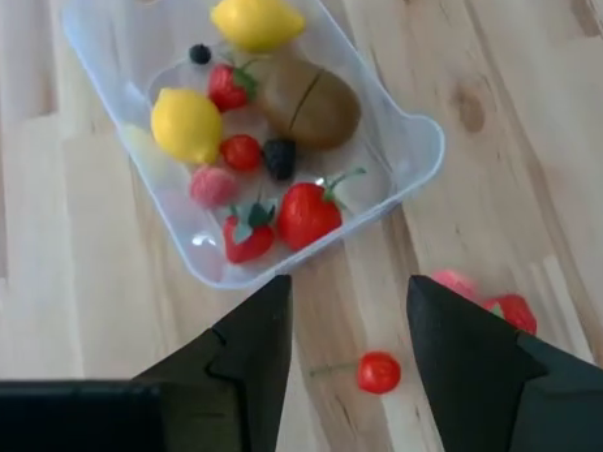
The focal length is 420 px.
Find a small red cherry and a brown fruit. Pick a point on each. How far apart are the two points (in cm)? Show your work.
Small red cherry: at (378, 371), depth: about 23.7 cm
Brown fruit: at (314, 106), depth: about 24.5 cm
Gap in the image plane: about 15.6 cm
Depth gap = 24.5 - 23.7 = 0.8 cm
Straight-line distance = sqrt(gap in the image plane^2 + depth gap^2) = sqrt(15.6^2 + 0.8^2) = 15.6 cm
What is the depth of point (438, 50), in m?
0.30
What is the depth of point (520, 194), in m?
0.28
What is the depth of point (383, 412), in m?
0.25
